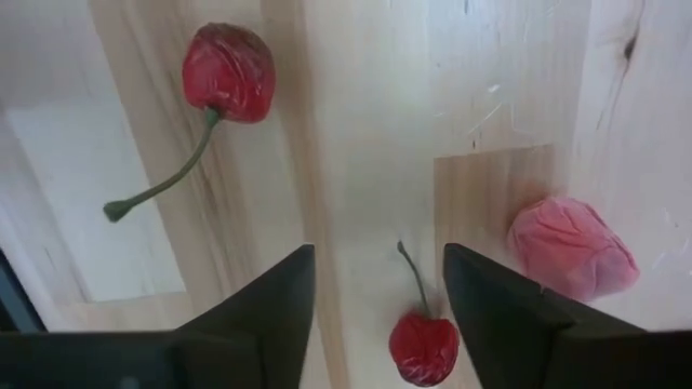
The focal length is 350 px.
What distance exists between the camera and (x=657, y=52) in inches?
3.82

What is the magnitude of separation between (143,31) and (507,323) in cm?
11.2

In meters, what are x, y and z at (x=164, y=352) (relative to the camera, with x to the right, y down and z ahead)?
(-0.018, 0.016, 0.035)

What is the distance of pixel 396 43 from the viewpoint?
0.309ft

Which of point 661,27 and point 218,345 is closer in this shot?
point 218,345

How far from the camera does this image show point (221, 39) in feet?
0.26

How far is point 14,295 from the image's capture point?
117 millimetres

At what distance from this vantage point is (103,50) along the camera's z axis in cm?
9.2

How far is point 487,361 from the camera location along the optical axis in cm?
8.0

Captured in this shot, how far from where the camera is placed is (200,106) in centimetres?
8.6

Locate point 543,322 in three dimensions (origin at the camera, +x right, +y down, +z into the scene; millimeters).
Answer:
(34, 22, 60)

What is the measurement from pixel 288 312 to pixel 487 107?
0.08 meters

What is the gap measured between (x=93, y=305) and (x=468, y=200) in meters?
0.13

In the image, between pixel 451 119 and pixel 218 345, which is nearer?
pixel 218 345

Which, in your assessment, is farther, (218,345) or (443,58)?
(443,58)

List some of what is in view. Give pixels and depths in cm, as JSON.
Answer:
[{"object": "pink berry", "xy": [572, 249], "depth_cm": 9.9}]

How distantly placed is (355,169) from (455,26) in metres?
0.05

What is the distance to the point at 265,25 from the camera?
91mm
